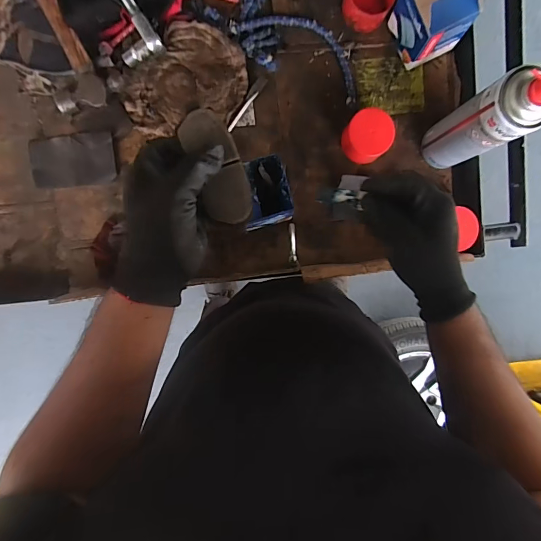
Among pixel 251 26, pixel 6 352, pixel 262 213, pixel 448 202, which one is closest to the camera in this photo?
pixel 448 202

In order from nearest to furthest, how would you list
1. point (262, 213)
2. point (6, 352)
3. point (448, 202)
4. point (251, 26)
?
point (448, 202), point (262, 213), point (251, 26), point (6, 352)

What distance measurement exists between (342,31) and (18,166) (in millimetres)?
505

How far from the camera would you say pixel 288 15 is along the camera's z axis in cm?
56.4

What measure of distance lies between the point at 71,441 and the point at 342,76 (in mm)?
561

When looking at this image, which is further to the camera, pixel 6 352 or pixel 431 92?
pixel 6 352

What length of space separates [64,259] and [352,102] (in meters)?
0.48

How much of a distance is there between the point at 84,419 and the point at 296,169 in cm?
42.2

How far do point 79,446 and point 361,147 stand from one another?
1.555 ft

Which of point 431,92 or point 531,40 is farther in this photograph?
point 531,40

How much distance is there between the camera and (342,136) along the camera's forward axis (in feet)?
1.85

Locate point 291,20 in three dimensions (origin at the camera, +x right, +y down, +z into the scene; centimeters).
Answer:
(3.2, -35.3, 55.9)

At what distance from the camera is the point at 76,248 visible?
22.37 inches

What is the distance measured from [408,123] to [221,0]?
1.044ft

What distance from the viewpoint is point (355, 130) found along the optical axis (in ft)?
1.73

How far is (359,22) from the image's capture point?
0.56 metres

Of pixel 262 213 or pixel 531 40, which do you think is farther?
pixel 531 40

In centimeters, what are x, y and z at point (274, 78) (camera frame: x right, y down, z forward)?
(0.7, -27.6, 56.7)

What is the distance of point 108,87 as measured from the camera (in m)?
0.54

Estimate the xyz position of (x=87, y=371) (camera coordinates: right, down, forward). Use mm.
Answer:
(-151, 85, 324)

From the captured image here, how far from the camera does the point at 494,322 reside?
1.51 m

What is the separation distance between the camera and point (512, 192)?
0.59 m

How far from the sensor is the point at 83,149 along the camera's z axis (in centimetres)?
56.3
